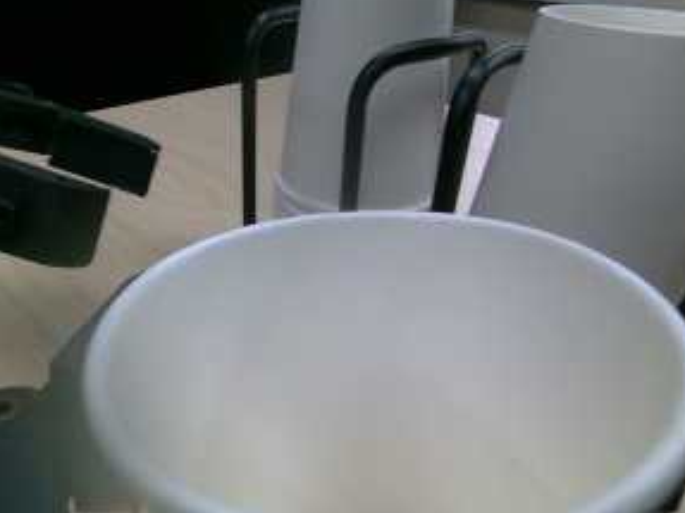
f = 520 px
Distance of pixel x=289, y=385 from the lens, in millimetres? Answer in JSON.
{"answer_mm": 87}
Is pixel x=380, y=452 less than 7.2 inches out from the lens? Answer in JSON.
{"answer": true}
